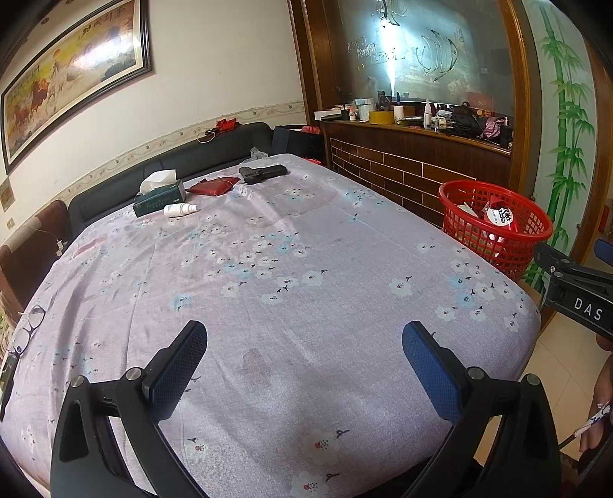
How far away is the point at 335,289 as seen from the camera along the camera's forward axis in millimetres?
237

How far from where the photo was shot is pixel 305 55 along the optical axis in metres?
1.199

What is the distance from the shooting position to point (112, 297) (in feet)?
0.868

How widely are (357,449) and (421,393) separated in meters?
0.060

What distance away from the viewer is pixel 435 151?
2.023ft

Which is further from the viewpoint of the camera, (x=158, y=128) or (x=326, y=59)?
(x=158, y=128)

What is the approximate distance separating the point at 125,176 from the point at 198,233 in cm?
152.7

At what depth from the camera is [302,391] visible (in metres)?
0.151

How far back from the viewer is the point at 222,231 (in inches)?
14.92

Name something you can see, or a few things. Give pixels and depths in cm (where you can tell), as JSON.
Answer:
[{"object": "cluttered wooden counter", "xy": [417, 126], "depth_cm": 67.0}, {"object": "green tissue box", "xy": [161, 197], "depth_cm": 51.2}, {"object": "flowered tablecloth", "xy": [287, 276], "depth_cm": 26.4}, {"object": "red pouch", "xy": [210, 186], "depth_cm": 57.3}, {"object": "red mesh basket", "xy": [494, 229]}, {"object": "white bottle", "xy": [179, 210], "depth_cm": 46.4}]

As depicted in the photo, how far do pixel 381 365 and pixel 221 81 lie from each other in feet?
6.506

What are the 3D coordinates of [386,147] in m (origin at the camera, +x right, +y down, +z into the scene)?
(0.314, -0.417, 0.808)

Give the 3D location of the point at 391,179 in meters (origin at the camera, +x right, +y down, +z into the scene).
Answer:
(0.342, -0.300, 0.861)

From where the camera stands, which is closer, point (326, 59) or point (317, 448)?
point (317, 448)

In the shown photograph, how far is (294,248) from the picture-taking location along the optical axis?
30.8 centimetres

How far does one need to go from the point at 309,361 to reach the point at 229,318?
0.311 ft

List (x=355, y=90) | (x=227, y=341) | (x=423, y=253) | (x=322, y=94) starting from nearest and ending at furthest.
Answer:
(x=227, y=341), (x=423, y=253), (x=355, y=90), (x=322, y=94)

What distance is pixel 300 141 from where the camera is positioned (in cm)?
133.8
